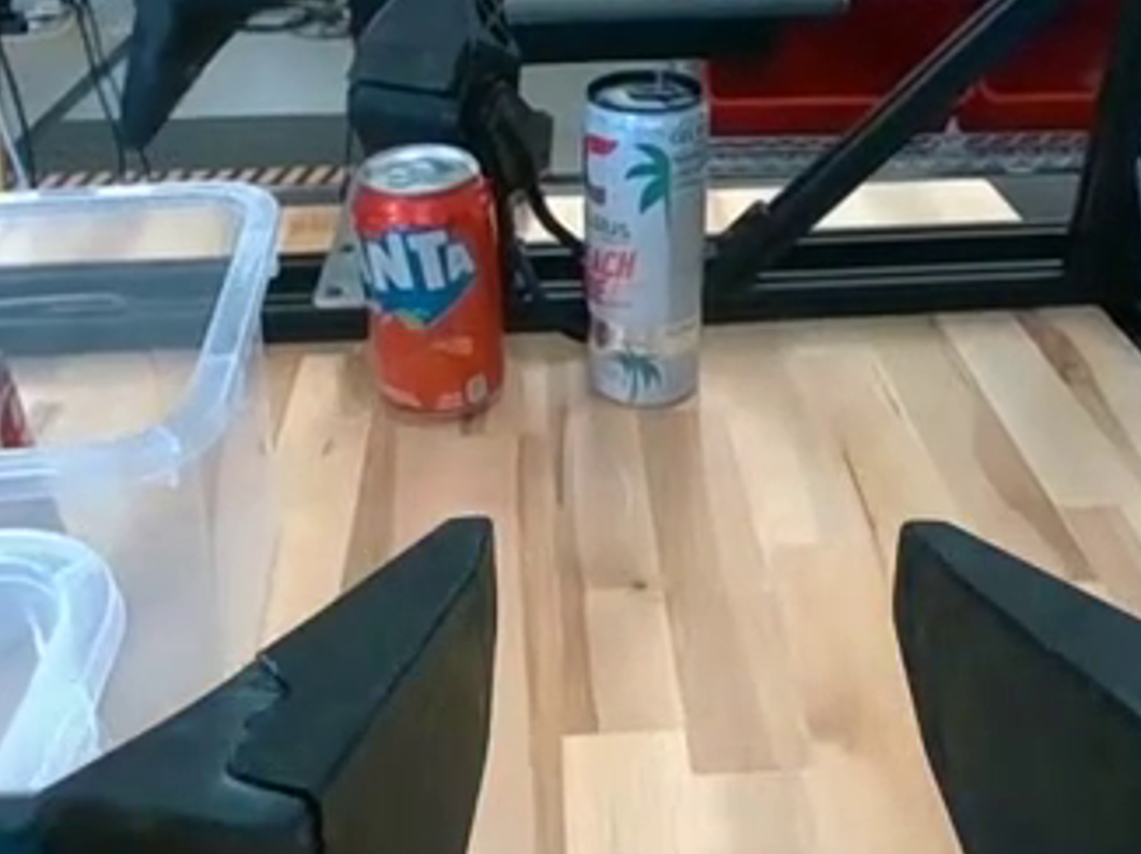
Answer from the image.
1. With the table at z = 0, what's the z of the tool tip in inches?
To bring its tips level with the table, the hand must descend 10 in.
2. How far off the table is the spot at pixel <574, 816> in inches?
Measured up from the table, the spot at pixel <574, 816> is at 0 in.
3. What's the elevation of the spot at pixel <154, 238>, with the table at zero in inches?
Relative to the table, the height of the spot at pixel <154, 238> is 5 in.
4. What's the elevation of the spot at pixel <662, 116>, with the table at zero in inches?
Measured up from the table, the spot at pixel <662, 116> is at 6 in.
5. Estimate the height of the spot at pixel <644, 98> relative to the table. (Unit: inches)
Relative to the table, the height of the spot at pixel <644, 98> is 6 in.
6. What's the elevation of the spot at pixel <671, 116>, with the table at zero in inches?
Measured up from the table, the spot at pixel <671, 116> is at 6 in.
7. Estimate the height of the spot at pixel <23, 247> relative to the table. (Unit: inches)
Measured up from the table, the spot at pixel <23, 247> is at 5 in.
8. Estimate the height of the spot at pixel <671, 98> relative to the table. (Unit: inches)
Measured up from the table, the spot at pixel <671, 98> is at 6 in.
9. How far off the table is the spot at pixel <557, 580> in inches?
The spot at pixel <557, 580> is 0 in above the table.
